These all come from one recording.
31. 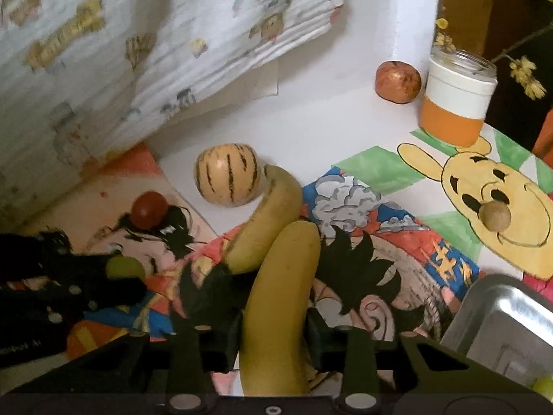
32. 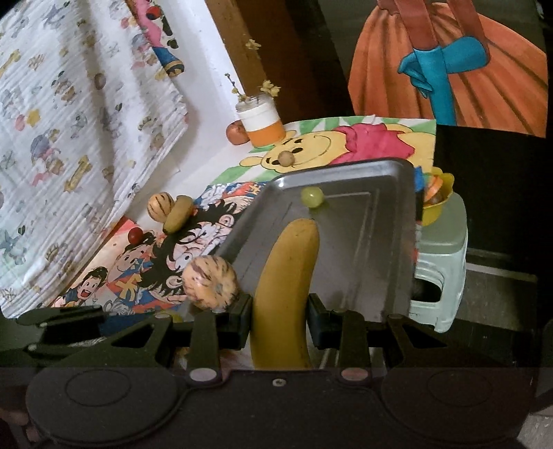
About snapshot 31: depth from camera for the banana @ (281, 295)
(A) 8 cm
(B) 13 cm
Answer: (B) 13 cm
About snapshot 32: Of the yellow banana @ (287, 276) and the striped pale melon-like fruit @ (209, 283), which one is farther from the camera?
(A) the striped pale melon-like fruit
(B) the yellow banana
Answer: (A) the striped pale melon-like fruit
